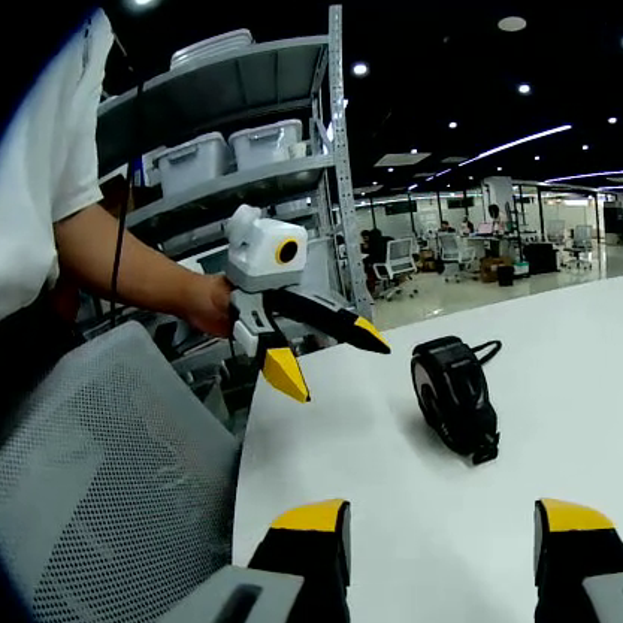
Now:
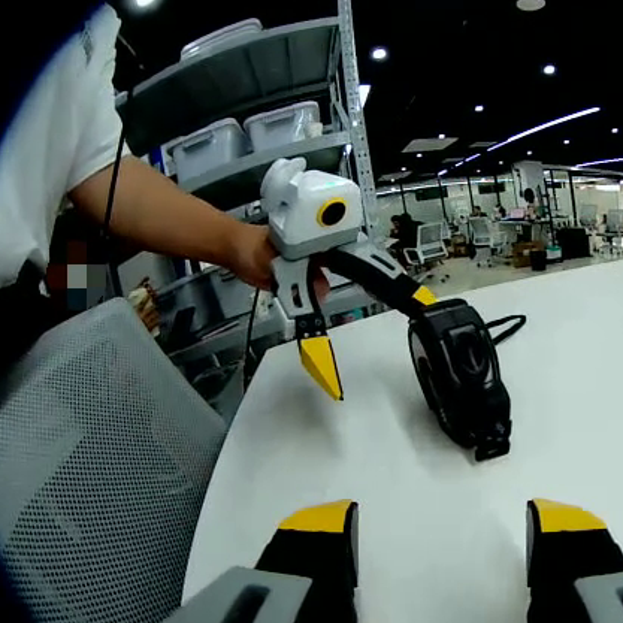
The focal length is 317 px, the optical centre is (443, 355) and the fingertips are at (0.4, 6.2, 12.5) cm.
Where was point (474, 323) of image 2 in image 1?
[469, 357]
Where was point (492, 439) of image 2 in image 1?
[484, 447]
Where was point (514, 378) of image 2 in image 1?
[497, 398]
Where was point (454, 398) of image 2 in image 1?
[452, 415]
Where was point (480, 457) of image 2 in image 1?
[476, 462]
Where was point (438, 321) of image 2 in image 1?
[441, 357]
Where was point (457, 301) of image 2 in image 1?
[453, 338]
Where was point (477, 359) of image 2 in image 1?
[473, 386]
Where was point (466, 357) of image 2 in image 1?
[465, 386]
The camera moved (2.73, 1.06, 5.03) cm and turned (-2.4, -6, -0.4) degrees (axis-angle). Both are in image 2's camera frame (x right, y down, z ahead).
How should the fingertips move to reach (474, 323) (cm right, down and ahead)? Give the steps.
Match in image 1: (469, 357)
Lens distortion: small
Without the rotation = (469, 357) rotated by (2.4, 6, 0.4) degrees = (503, 344)
Shift in x = 503 - 474 = 29 px
Pixels from centre = 503 - 443 = 60 px
Depth = (focal length * move right - pixels from centre * move ahead) / shift = (317 * 2.73 - 60 * 5.03) / 29 = (865.41 - 301.8) / 29 = 563.61 / 29 = 19.4 cm
Right of the camera = (x - centre x) * depth / focal length = (474 - 443) * 19.4 / 317 = 1.9 cm
Down from the camera = (y - centre y) * depth / focal length = (323 - 355) * 19.4 / 317 = -2.0 cm
From the fingertips = (right, down, depth) - fingertips = (1.9, -2.0, 19.4) - (0.4, 6.2, 12.5) = (1.5, -8.2, 6.9) cm
Between the fingers? no
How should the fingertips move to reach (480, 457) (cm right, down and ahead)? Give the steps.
Match in image 1: (476, 462)
Lens distortion: small
Without the rotation = (476, 462) rotated by (2.4, 6, 0.4) degrees = (509, 449)
Shift in x = 509 - 480 = 29 px
Pixels from centre = 509 - 443 = 66 px
Depth = (focal length * move right - pixels from centre * move ahead) / shift = (317 * 2.73 - 66 * 5.03) / 29 = (865.41 - 331.98) / 29 = 533.43 / 29 = 18.4 cm
Right of the camera ~ 2.2 cm
Down from the camera ~ 6.2 cm
From the fingertips = (right, down, depth) - fingertips = (2.2, 6.2, 18.4) - (0.4, 6.2, 12.5) = (1.8, 0.0, 5.9) cm
Between the fingers? no
